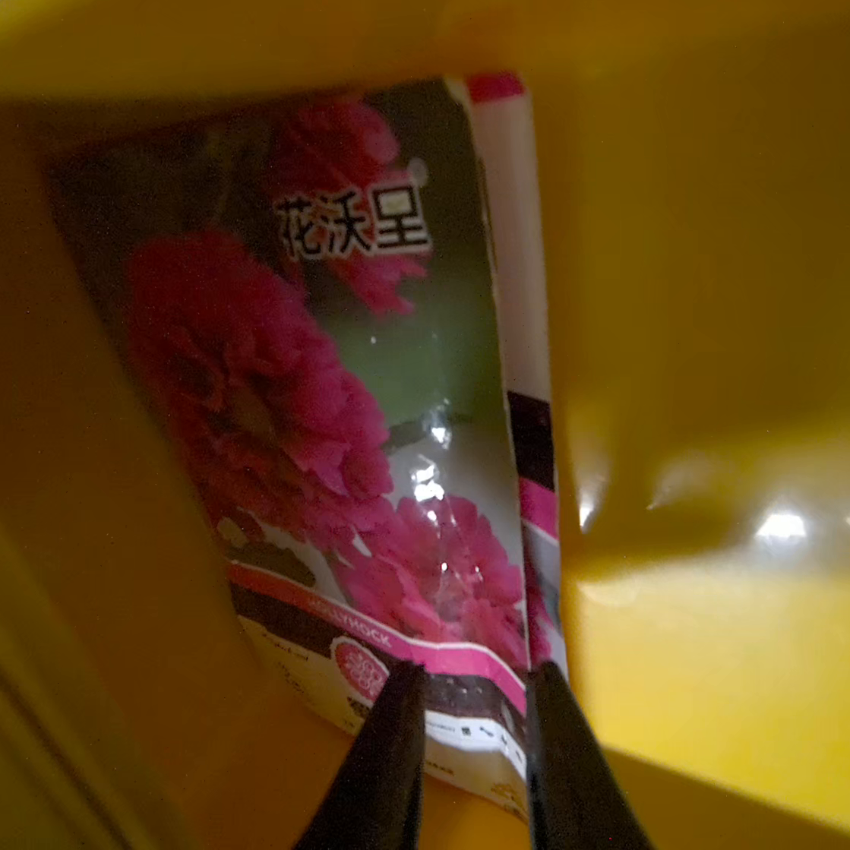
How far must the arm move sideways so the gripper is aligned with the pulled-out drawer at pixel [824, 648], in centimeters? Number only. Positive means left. -6.6
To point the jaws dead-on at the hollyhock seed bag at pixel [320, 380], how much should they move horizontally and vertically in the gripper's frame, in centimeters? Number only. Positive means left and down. 2.8, -4.5
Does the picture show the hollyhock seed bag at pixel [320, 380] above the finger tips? yes
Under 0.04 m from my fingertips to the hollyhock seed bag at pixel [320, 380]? no
